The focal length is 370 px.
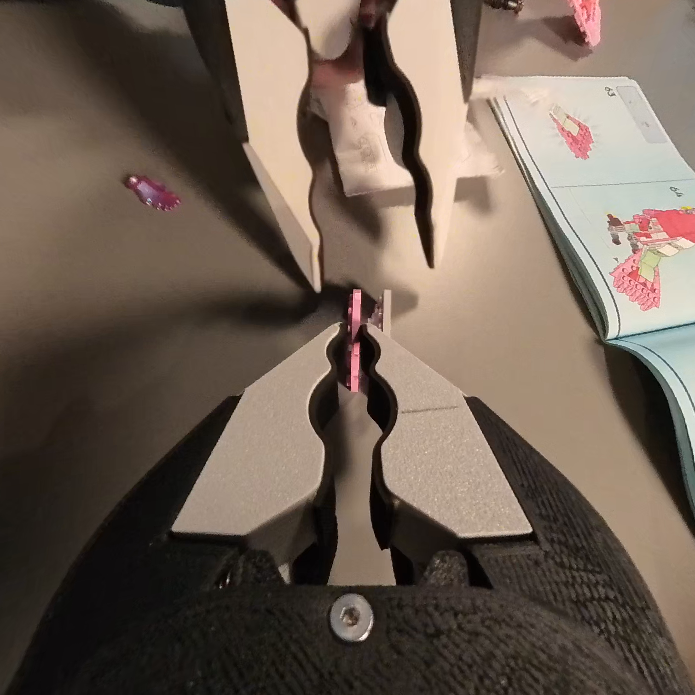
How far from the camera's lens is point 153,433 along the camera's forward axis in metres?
0.15

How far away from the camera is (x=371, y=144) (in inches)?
8.53

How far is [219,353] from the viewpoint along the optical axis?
0.531 feet

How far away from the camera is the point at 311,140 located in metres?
0.21

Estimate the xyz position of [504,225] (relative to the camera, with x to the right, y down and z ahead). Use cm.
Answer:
(8.9, -6.9, 21.2)

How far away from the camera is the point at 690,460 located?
15.8 centimetres

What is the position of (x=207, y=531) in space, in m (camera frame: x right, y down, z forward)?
(-0.024, 0.032, 0.064)

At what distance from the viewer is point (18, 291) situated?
0.526 feet

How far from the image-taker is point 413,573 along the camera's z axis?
0.14 metres

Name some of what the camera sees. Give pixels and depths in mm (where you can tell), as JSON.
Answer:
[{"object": "dark tabletop", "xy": [57, 349], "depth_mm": 154}, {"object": "pink brick plate", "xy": [354, 349]}]

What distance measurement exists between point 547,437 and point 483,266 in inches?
3.64

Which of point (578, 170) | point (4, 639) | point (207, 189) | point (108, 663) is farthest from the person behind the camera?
point (578, 170)

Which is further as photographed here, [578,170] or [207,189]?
[578,170]

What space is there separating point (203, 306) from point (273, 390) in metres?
0.09

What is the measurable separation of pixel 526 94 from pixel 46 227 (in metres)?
0.29

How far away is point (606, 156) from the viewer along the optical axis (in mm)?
244

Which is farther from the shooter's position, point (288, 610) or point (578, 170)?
point (578, 170)

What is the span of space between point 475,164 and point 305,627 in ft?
0.81
